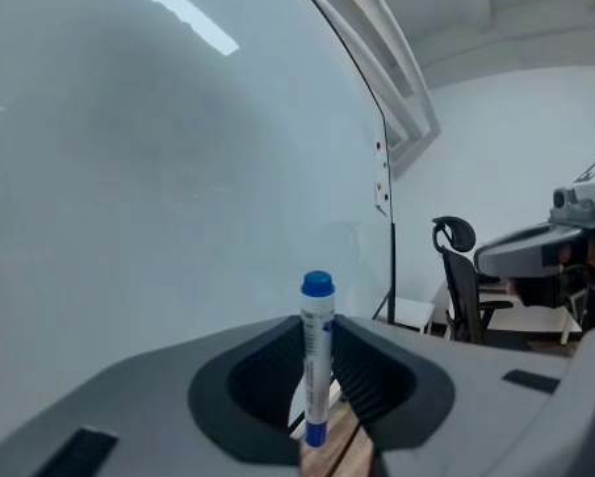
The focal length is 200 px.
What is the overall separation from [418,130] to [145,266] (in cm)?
207.7

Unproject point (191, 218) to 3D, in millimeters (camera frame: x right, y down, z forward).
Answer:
(-87, -15, 152)

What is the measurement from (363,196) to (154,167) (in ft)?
1.64

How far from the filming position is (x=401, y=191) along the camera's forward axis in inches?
71.05

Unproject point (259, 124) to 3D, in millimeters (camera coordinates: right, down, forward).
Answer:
(-46, -132, 207)

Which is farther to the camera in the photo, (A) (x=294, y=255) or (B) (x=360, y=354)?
(A) (x=294, y=255)

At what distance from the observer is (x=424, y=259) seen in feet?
5.68

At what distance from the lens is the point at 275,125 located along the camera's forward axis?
229 mm

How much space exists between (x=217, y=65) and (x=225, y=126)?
0.07 metres

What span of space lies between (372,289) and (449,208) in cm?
157.5

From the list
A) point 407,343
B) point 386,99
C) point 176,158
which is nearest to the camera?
point 407,343

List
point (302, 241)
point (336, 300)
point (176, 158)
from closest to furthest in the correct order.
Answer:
point (176, 158)
point (302, 241)
point (336, 300)

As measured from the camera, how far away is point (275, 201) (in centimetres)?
23.6

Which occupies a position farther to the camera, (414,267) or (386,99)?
(414,267)

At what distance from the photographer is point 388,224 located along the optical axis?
0.82 meters

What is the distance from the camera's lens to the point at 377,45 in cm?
141.8

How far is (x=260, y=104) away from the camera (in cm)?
20.6

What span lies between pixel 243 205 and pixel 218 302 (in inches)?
3.81

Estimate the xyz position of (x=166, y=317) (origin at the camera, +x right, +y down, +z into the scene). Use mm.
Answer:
(-101, 62, 135)

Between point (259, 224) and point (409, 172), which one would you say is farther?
point (409, 172)

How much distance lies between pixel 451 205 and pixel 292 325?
6.778 ft

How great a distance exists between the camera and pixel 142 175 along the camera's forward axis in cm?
11.8

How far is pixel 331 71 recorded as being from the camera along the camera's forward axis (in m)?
0.37
